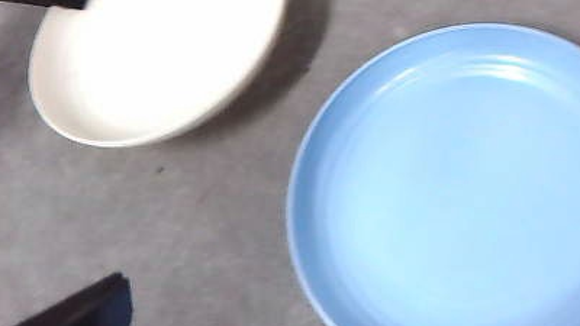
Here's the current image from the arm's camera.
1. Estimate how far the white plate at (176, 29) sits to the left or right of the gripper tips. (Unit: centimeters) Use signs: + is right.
-14.4
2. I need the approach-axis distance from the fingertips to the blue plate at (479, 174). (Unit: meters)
0.231
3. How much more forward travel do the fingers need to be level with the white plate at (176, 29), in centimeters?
37.7
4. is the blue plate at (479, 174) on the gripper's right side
Yes.
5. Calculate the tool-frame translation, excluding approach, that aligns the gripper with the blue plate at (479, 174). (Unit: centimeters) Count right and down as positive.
(6.1, 8.2)
